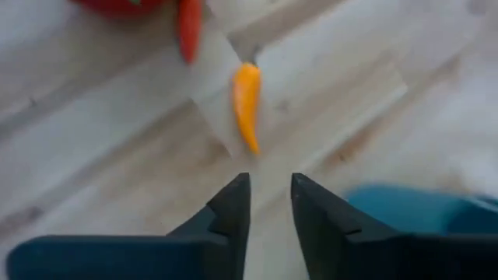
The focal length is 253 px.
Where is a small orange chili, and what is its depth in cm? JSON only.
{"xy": [246, 106], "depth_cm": 15.8}
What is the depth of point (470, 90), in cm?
23.2
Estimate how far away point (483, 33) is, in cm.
23.0
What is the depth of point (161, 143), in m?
0.152
